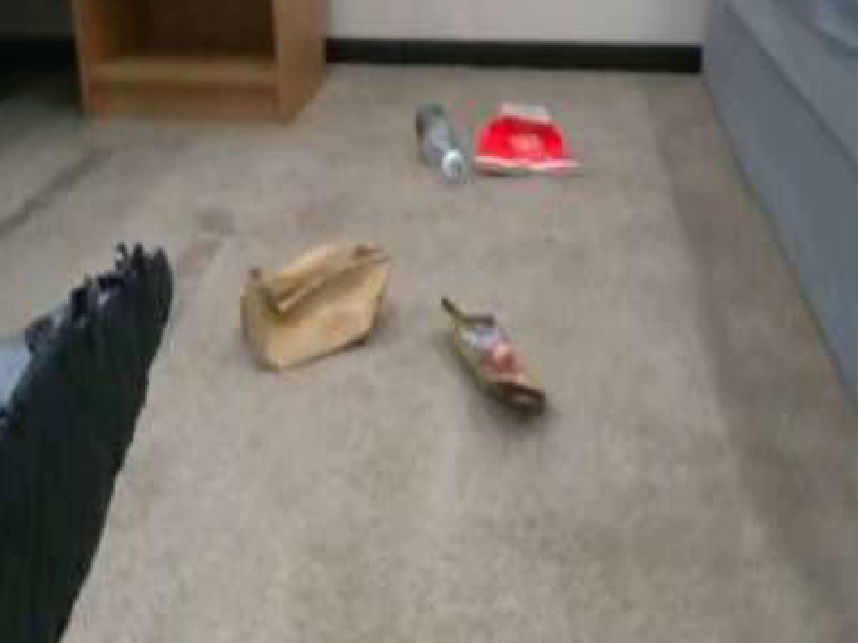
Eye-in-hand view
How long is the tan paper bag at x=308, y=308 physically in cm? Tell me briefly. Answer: About 17 cm, I think.
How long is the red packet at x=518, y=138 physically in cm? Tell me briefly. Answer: About 14 cm, I think.
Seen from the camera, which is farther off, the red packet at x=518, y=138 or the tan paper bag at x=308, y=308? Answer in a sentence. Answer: My answer is the red packet.
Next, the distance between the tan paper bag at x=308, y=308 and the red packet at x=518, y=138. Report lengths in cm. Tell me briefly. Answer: approx 56 cm
